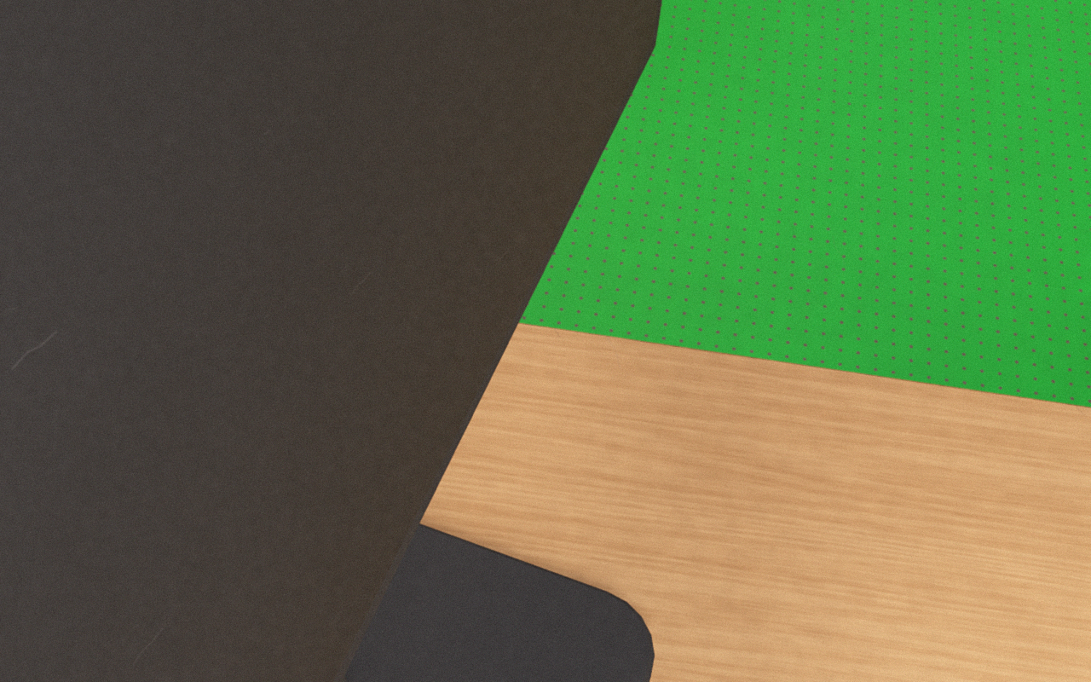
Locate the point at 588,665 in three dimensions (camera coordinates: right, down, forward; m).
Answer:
(0.015, 0.116, 0.535)

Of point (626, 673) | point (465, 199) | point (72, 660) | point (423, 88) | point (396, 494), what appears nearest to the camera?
point (72, 660)

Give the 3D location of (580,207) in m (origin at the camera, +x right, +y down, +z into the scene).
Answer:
(0.038, -0.146, 1.638)

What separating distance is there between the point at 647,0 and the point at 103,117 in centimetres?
38.0

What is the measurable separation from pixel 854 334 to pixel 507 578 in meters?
1.06

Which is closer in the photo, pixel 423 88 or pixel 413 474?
pixel 423 88

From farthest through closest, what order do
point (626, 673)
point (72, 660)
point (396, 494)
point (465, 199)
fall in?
point (626, 673)
point (396, 494)
point (465, 199)
point (72, 660)

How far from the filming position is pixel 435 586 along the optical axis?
0.55m

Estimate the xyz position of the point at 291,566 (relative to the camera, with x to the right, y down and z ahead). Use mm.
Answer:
(-60, 53, 353)

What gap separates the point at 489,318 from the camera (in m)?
0.47

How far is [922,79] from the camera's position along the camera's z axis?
5.860 feet

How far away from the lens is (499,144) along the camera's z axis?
1.359 ft

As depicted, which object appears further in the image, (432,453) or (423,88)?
(432,453)

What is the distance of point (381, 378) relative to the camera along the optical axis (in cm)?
37.5

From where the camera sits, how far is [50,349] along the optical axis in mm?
209

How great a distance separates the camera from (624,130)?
1.71m

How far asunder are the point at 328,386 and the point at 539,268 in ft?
0.65

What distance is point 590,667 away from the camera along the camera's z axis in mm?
535

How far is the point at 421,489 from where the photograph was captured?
1.502ft

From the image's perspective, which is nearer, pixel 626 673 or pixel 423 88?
pixel 423 88

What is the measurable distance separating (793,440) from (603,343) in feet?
0.29

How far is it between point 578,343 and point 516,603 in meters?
0.13

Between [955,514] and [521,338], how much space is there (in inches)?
7.48
